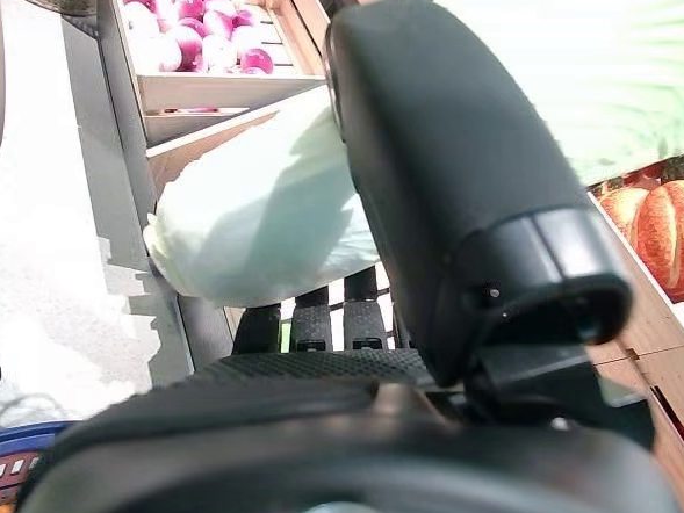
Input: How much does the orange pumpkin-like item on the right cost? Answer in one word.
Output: Unknown
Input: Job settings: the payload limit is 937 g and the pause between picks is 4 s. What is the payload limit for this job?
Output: The payload limit is 937 g.
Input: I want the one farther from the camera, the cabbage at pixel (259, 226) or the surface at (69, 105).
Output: the surface at (69, 105)
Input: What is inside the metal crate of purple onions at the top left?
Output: The crate holding the purple onions is made of wood, not metal.
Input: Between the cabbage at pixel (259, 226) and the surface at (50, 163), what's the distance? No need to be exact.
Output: 991 mm
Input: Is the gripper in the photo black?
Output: Yes, the gripper is black.
